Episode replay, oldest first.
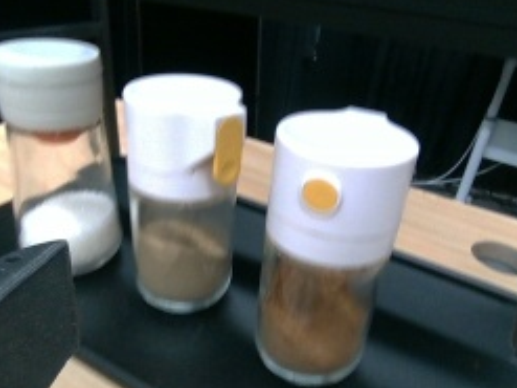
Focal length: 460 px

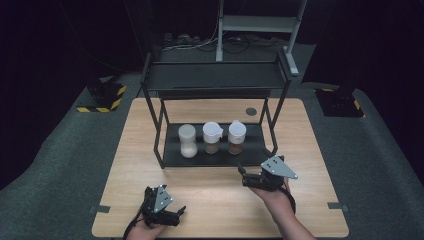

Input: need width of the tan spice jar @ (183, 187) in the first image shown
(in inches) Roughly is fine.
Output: That'd be about 2 in.
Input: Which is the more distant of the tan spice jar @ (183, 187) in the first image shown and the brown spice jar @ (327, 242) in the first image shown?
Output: The tan spice jar, it's more distant.
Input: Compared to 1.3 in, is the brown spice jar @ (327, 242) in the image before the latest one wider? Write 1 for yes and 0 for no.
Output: 1
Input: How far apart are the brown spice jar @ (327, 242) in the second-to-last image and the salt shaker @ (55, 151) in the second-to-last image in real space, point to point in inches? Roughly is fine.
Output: About 6 in.
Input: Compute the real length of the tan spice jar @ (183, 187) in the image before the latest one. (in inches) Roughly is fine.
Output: That's around 5 in.
